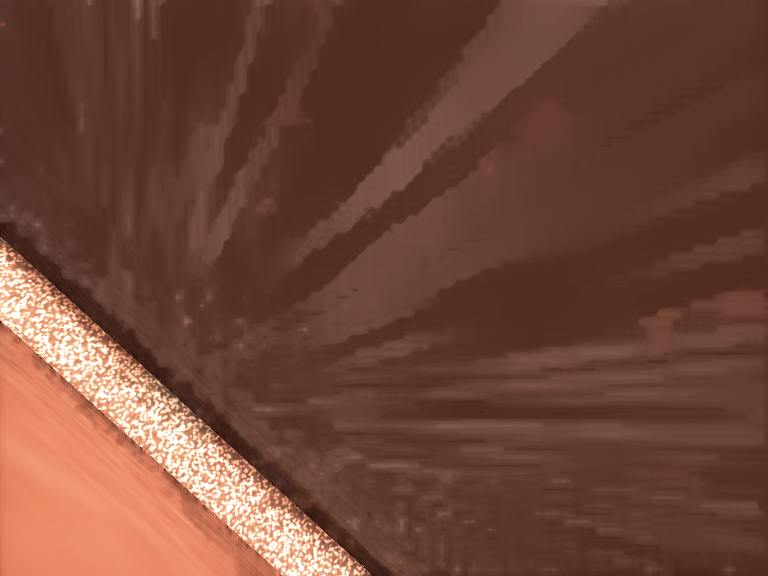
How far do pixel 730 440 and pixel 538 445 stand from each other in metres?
0.07

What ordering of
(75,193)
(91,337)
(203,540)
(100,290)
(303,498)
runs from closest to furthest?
1. (75,193)
2. (203,540)
3. (100,290)
4. (303,498)
5. (91,337)

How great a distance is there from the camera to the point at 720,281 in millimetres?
93

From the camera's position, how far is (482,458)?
0.23 metres

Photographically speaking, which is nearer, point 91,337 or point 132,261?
point 132,261

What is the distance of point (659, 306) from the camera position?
0.10 meters

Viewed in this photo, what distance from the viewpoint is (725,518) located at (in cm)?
14.2

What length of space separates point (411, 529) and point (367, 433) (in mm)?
189

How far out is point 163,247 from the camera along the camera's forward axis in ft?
1.03

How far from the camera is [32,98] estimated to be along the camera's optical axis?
27.2 centimetres

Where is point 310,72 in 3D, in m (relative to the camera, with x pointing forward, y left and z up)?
(0.122, 0.020, 0.058)

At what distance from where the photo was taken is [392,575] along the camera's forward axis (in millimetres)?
808

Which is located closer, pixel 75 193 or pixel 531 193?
pixel 531 193

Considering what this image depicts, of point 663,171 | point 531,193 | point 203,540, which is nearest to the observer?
point 663,171

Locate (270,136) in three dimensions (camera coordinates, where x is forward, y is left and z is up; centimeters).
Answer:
(15.3, 3.8, 5.1)

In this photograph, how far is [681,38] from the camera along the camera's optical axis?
7.1 centimetres

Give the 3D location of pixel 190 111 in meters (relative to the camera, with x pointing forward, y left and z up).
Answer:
(0.173, 0.074, 0.067)

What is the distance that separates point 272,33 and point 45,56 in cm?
17.2

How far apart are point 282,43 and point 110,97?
131 millimetres

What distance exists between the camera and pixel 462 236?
0.424ft

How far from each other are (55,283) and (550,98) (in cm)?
115.3

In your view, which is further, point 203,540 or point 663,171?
point 203,540

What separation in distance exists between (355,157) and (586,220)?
0.07 metres
